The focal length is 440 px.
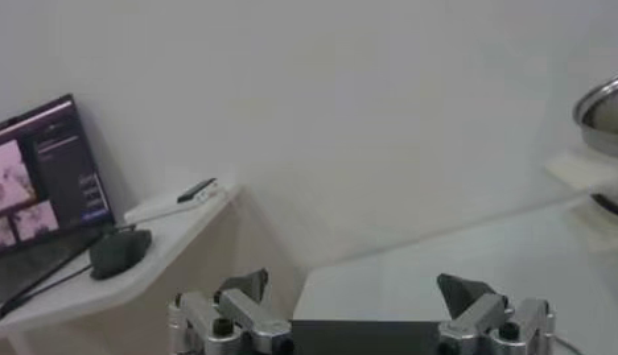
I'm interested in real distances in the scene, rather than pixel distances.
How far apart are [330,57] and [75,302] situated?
0.486 m

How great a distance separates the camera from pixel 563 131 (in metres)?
0.643

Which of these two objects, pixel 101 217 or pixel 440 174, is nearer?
pixel 440 174

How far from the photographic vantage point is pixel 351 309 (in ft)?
2.100

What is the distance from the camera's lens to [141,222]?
29.56 inches

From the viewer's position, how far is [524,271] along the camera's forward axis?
0.554 m

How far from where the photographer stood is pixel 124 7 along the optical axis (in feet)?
2.475

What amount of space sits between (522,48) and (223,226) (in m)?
0.592

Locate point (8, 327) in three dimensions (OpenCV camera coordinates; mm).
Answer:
(-357, 179, 540)

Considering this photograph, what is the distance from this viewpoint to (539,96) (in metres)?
0.637

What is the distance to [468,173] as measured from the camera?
69.6 cm

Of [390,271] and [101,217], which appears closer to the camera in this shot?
[390,271]

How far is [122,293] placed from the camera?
491mm

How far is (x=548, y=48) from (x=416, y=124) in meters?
0.223

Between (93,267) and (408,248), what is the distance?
0.470 meters

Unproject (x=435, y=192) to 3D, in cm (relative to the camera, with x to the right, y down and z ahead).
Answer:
(21.3, 2.4, 71.8)

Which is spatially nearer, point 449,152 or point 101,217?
point 449,152
